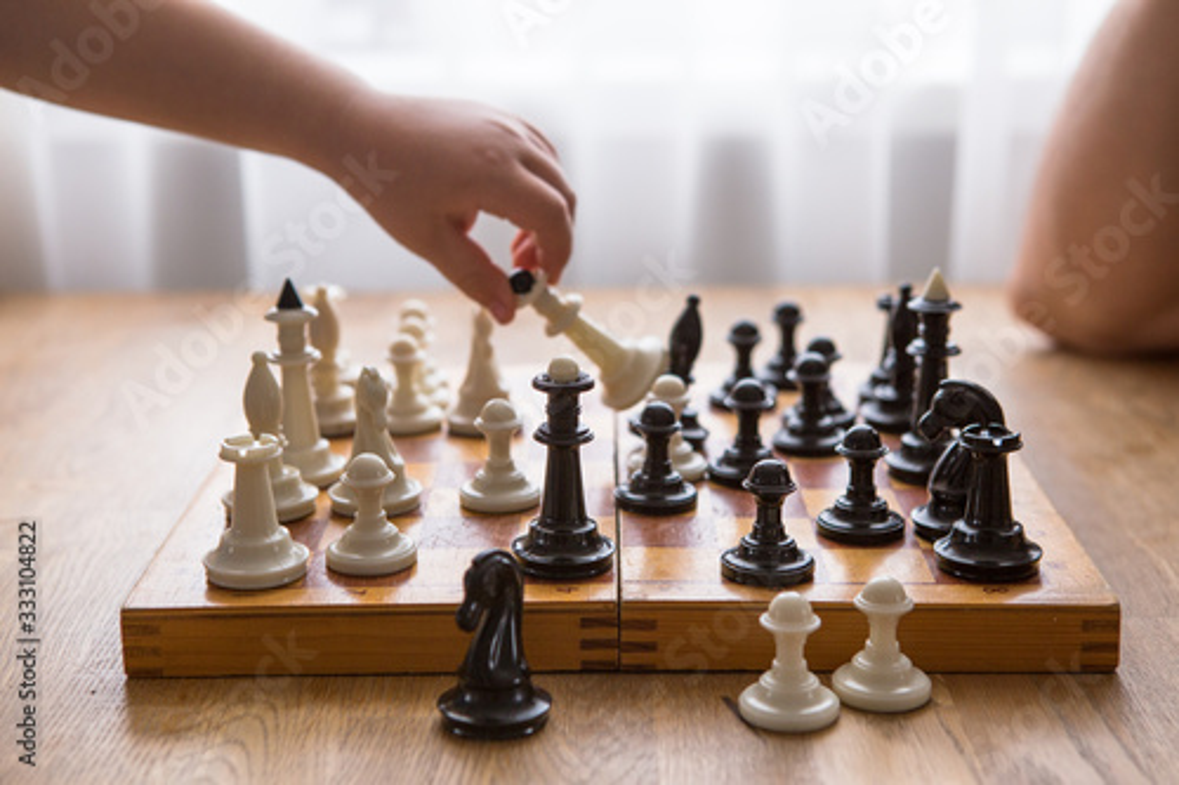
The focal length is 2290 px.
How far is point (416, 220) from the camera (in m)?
0.810
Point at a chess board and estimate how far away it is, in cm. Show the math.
Position in the image: (616, 604)
Endpoints: (128, 597), (1104, 583)
Size in pixels = √((1104 - 128)² + (597 - 583)²) = 976 px
Physical size ≈ 29.4 cm
Distance = focal length × physical size / size in pixels = 2290 × 29.4 / 976 = 69.0 cm
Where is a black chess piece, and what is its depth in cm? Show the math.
Position in the image: (564, 486)
Endpoints: (562, 359), (564, 578)
Size in pixels = √((564 - 562)² + (578 - 359)²) = 219 px
Physical size ≈ 6.9 cm
Distance = focal length × physical size / size in pixels = 2290 × 6.9 / 219 = 72.2 cm
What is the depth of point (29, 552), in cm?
78.3
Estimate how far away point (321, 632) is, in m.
0.688
